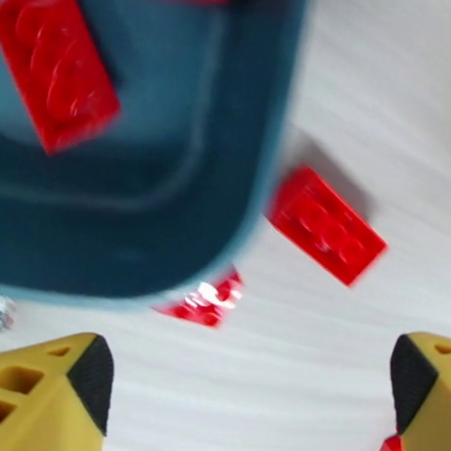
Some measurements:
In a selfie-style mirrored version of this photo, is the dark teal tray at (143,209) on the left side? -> No
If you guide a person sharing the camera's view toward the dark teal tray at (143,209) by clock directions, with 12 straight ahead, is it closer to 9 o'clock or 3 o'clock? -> 9 o'clock
